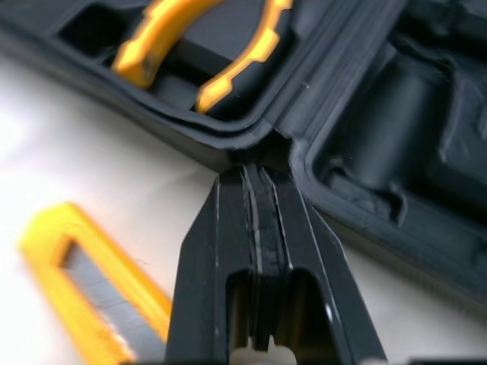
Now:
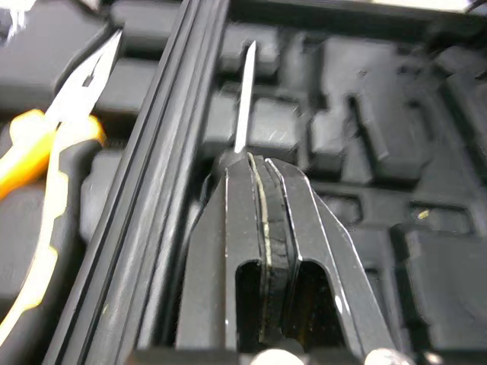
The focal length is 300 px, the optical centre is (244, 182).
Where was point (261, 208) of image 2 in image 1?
moved
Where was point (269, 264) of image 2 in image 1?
moved
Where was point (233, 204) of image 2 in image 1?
moved
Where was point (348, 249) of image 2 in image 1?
on the gripper
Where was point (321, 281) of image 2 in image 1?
on the gripper
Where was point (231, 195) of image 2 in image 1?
moved
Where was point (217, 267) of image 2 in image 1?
on the gripper
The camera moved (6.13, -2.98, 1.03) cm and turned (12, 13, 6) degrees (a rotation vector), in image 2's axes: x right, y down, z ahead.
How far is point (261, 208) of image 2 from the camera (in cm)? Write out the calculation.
Match in image 1: it moved, so can't triangulate
Depth by eye ≈ 6.4 cm
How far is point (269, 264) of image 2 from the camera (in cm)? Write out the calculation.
Match in image 1: it moved, so can't triangulate
Depth by eye ≈ 5.5 cm
